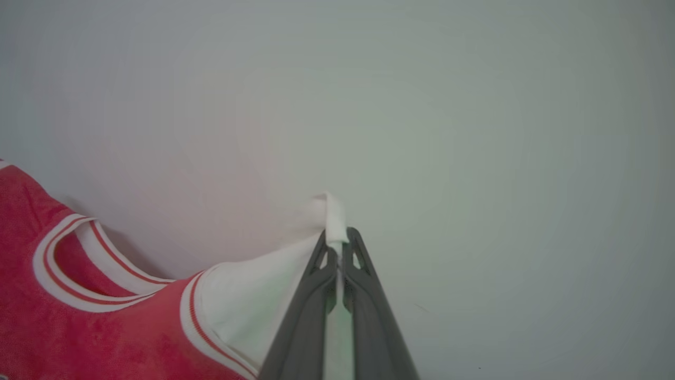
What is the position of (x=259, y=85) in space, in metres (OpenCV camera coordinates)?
(-0.057, -0.076, 0.191)

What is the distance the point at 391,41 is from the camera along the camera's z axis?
17.5 centimetres

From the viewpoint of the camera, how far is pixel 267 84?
0.625 ft

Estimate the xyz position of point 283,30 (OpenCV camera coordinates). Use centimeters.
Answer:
(-3.7, -11.1, 18.2)

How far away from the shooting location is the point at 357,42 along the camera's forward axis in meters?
0.18

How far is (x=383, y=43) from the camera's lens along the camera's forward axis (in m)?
0.17

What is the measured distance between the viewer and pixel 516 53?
6.37 inches

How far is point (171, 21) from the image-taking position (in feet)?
0.61

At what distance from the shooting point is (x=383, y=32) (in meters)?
0.17

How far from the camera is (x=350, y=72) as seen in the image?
18.0cm

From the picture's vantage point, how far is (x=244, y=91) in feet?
0.64
